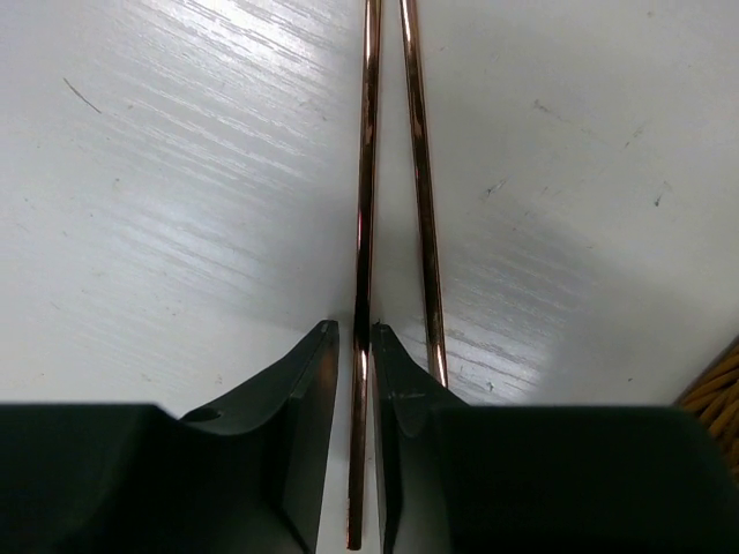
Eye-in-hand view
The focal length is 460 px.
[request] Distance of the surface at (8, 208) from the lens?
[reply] The depth is 13.5cm.
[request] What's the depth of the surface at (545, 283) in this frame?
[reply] 14.4cm or so.
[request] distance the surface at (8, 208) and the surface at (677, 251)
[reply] Around 20.4cm, point to point.
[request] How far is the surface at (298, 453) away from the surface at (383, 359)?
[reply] Estimated: 3.7cm.
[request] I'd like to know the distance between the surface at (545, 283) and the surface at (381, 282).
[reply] approx 5.2cm
